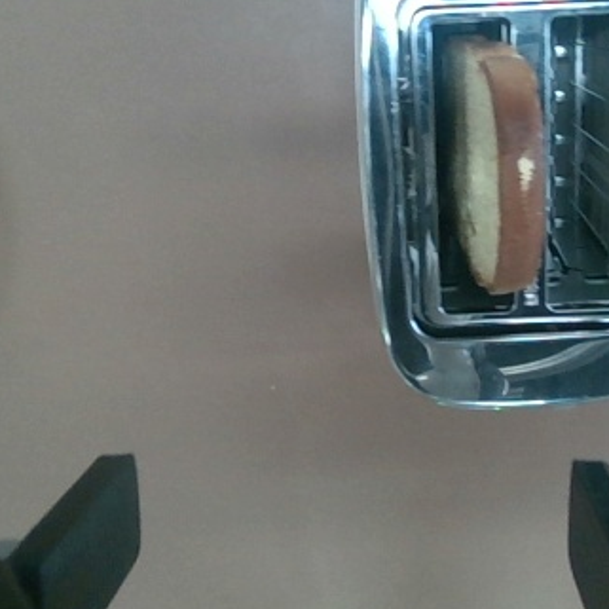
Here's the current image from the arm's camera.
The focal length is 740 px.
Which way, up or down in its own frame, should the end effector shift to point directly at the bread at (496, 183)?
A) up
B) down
A) up
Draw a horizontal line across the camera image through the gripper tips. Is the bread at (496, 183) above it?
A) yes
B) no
A) yes
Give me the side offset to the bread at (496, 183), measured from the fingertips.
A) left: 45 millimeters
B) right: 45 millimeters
B) right: 45 millimeters
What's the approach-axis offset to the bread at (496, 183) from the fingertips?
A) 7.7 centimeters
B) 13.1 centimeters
B) 13.1 centimeters
